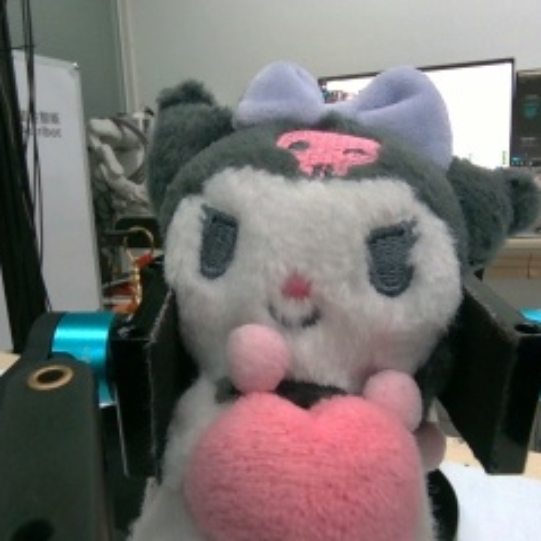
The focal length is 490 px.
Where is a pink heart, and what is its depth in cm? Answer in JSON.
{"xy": [305, 474], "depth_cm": 5.1}
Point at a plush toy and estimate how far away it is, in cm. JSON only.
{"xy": [330, 219], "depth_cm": 6.5}
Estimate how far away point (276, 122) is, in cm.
8.4
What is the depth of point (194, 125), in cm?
9.4
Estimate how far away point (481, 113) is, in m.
1.554
